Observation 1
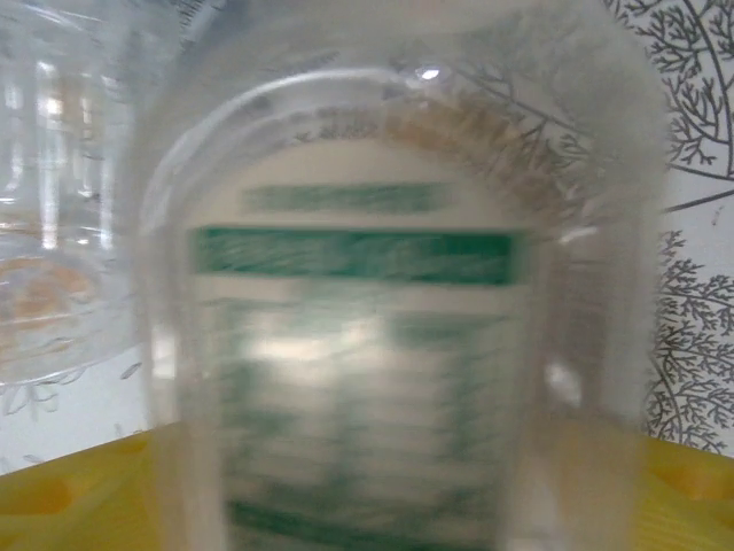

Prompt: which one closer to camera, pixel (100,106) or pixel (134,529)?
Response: pixel (134,529)

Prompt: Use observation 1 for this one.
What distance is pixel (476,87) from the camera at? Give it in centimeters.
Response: roughly 8.5 centimeters

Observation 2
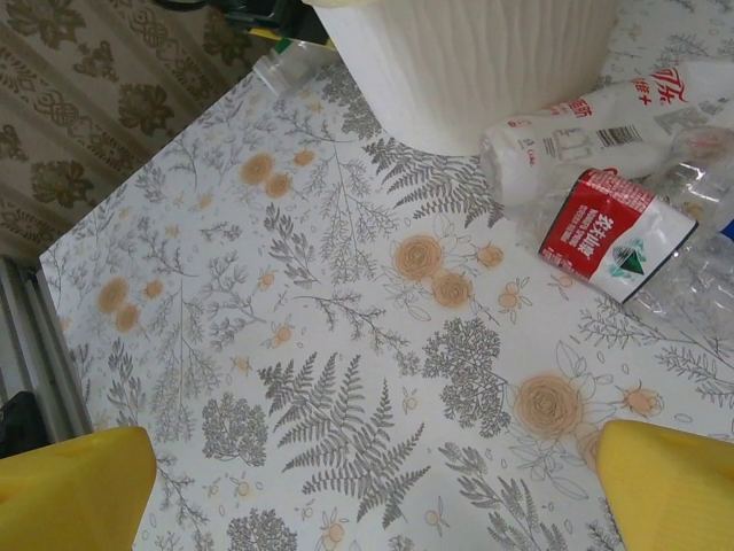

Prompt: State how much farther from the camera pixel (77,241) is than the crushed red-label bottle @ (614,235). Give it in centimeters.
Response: roughly 26.8 centimeters

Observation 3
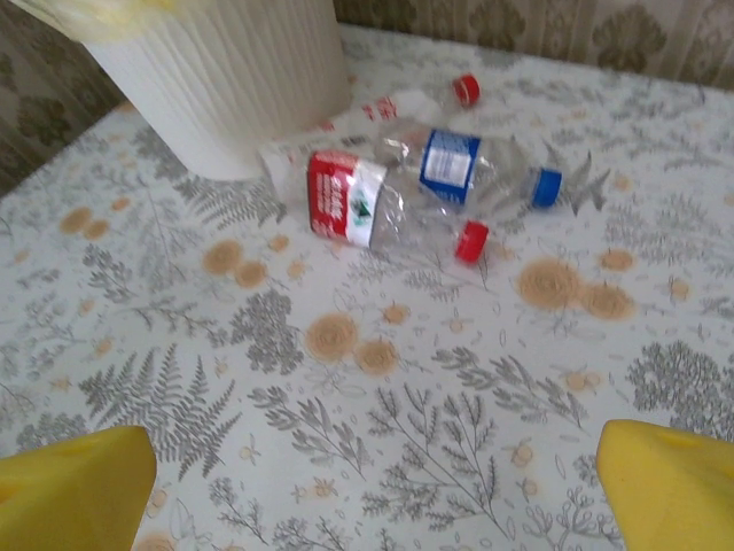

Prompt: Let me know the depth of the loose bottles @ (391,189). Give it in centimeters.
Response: roughly 35.3 centimeters

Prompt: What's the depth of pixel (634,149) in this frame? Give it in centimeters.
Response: roughly 39.8 centimeters

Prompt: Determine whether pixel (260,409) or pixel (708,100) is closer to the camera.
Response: pixel (260,409)

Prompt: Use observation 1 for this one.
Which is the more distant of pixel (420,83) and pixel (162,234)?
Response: pixel (162,234)

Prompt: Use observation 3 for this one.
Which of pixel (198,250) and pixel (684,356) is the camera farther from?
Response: pixel (198,250)

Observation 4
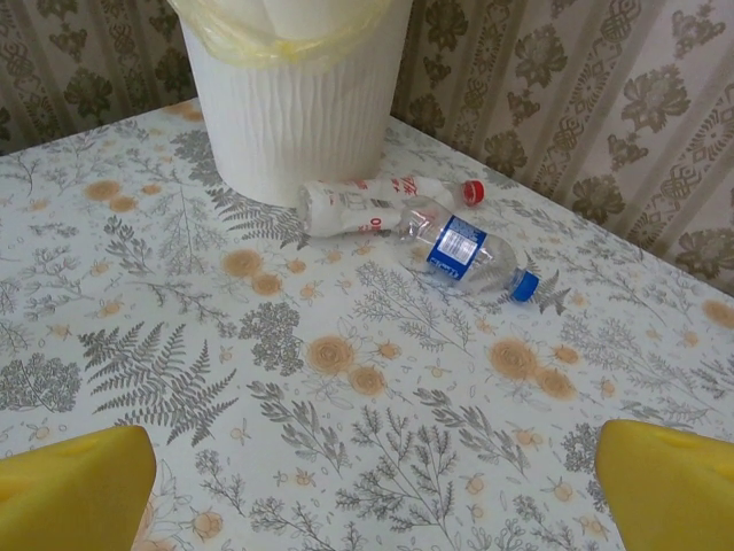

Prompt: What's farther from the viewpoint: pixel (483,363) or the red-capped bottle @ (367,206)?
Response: the red-capped bottle @ (367,206)

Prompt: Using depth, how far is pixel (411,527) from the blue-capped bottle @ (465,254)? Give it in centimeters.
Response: roughly 24.9 centimeters

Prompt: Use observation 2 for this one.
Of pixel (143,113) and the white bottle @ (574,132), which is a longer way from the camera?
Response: pixel (143,113)

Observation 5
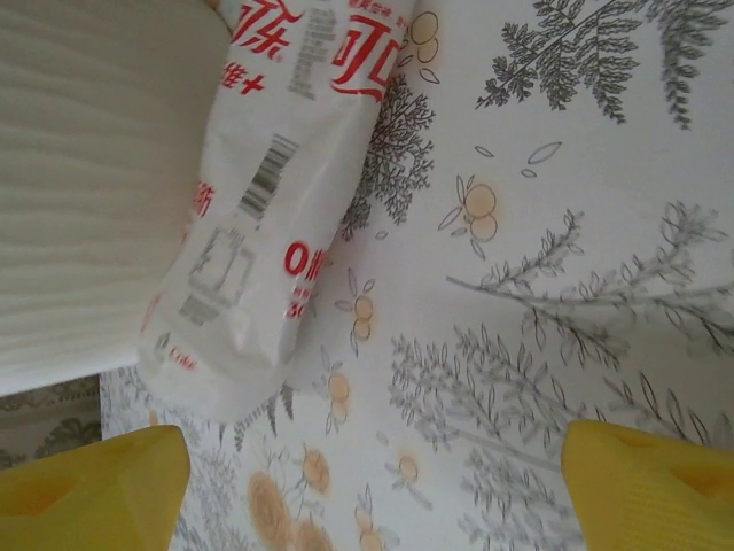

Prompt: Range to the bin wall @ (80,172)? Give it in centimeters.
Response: roughly 16.6 centimeters

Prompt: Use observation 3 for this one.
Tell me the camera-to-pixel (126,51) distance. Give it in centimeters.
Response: roughly 34.6 centimeters

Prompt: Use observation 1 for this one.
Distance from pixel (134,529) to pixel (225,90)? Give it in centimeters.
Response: roughly 8.6 centimeters

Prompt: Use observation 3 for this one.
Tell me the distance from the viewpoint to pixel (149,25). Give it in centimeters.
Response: roughly 32.0 centimeters

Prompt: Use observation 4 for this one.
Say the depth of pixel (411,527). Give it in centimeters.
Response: roughly 31.6 centimeters

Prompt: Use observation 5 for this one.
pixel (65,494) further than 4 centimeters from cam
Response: yes

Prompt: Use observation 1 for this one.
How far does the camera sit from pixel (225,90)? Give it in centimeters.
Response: roughly 9.9 centimeters

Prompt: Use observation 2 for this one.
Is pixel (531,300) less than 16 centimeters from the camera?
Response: no

